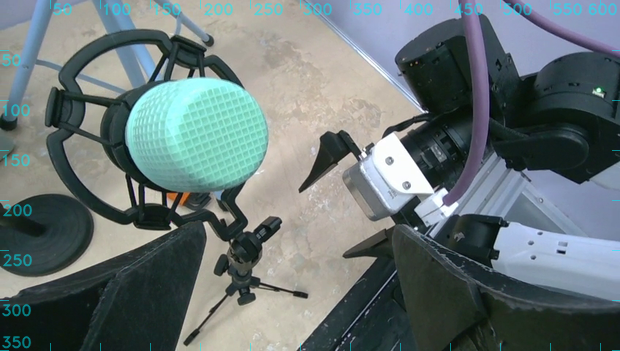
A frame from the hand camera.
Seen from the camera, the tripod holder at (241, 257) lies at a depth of 8 inches.
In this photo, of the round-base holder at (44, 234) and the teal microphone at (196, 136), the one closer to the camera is the teal microphone.
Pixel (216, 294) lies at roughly 17 inches from the camera.
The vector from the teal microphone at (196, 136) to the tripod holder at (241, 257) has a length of 4 inches.
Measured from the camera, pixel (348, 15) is 28 inches away.
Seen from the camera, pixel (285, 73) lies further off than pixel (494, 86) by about 15 inches.
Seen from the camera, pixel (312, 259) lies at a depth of 19 inches.
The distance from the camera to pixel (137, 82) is 17 inches.
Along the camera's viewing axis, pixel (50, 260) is 16 inches out.
